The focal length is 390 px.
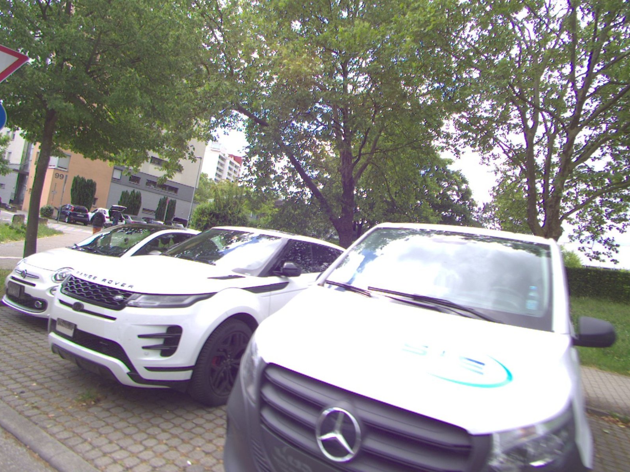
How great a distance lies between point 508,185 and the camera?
2330 centimetres

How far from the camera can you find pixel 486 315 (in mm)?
2262

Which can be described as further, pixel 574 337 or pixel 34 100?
pixel 34 100

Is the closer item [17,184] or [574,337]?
[574,337]

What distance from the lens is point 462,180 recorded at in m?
49.3

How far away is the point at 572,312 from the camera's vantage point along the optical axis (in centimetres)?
223

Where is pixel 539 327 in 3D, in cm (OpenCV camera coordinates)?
(129, 51, 220)

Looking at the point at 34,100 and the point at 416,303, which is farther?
the point at 34,100

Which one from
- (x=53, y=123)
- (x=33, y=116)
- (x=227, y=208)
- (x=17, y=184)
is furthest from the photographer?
(x=17, y=184)

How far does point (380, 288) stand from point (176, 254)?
9.82ft

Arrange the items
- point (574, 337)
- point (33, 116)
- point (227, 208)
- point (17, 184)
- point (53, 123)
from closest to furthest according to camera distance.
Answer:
point (574, 337), point (53, 123), point (33, 116), point (227, 208), point (17, 184)

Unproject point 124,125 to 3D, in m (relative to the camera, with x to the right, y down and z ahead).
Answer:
(-4.67, -2.61, 9.69)

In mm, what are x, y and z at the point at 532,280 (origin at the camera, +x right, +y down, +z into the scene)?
(2002, 393, 3530)

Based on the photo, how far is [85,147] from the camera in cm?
793

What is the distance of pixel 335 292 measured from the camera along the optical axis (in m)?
2.79

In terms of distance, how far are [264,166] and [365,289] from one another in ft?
54.1

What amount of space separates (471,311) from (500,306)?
463 millimetres

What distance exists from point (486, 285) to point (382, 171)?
16.1 meters

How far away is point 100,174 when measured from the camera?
42.4 meters

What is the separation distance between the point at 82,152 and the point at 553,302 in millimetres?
9632

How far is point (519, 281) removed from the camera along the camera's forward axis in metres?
3.46

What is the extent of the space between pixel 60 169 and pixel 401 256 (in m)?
45.0

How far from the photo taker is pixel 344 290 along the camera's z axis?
8.95 ft
